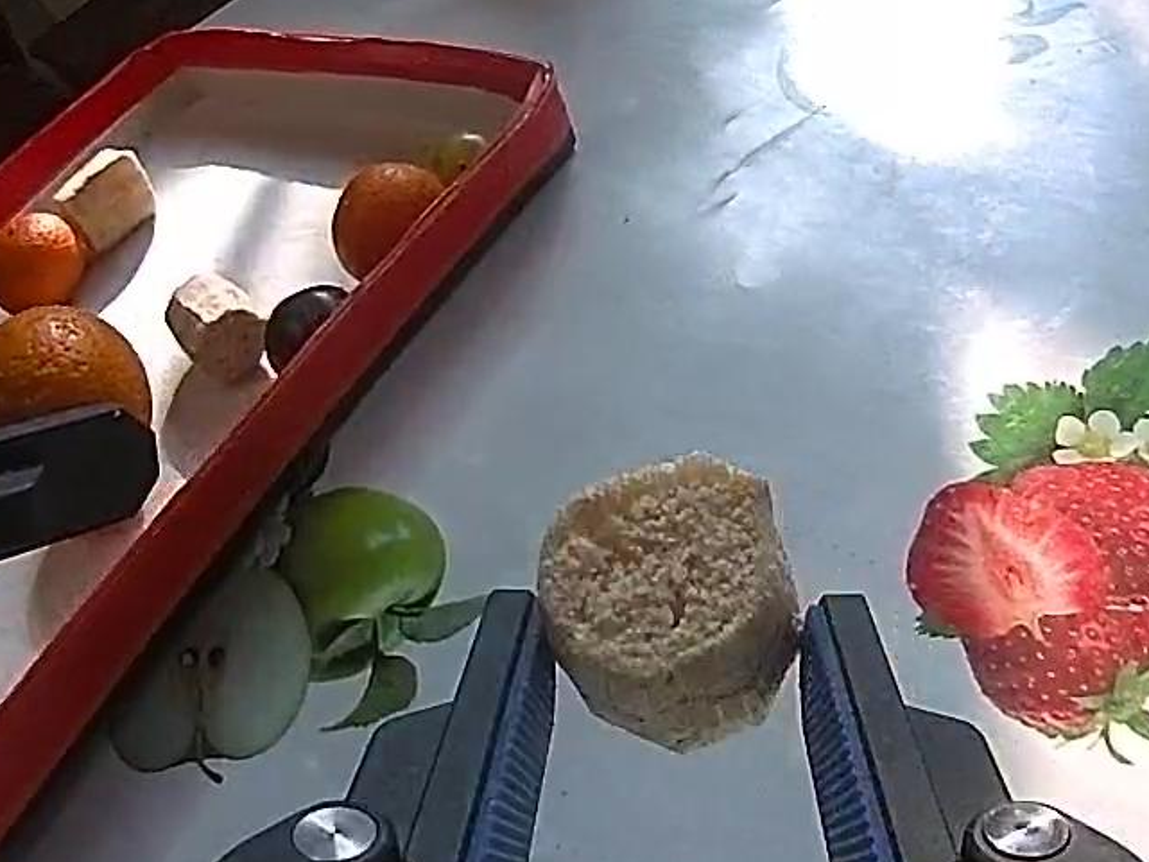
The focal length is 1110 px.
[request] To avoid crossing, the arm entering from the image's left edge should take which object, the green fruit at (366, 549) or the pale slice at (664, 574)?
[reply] The green fruit.
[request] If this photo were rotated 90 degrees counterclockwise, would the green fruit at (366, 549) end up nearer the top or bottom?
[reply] Bottom.
